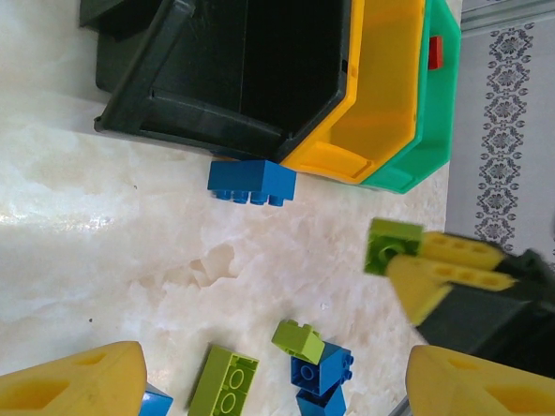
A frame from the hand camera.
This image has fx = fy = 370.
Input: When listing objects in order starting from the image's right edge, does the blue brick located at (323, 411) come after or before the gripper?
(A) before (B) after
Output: A
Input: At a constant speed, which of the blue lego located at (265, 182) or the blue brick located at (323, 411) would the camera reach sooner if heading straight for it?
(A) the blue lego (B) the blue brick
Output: A
